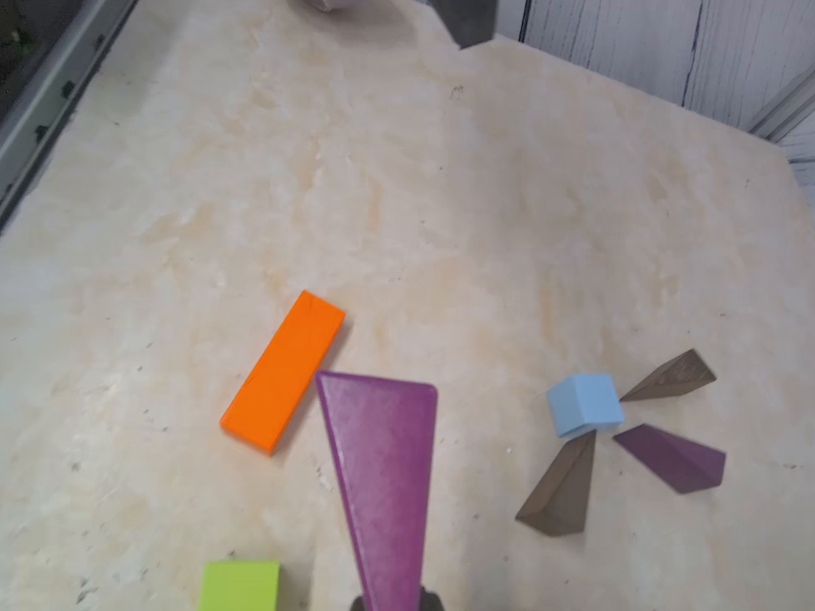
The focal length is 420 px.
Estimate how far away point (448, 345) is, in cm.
27.6
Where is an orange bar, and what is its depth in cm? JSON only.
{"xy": [285, 372], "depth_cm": 22.3}
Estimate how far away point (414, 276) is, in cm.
29.1
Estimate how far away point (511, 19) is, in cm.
48.6
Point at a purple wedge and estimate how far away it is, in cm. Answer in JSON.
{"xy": [378, 461], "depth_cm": 7.9}
